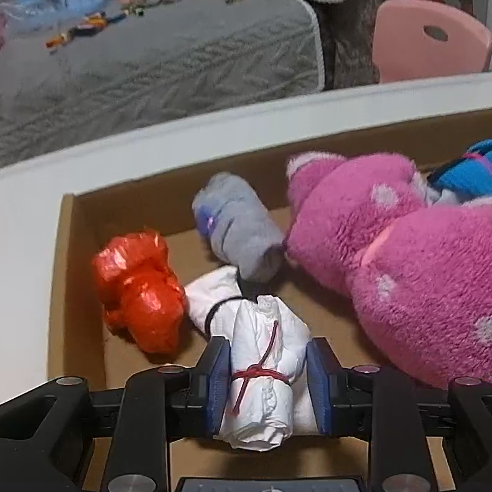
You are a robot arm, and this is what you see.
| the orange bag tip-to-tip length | 5.6 cm |
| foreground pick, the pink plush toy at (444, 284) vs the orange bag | the pink plush toy |
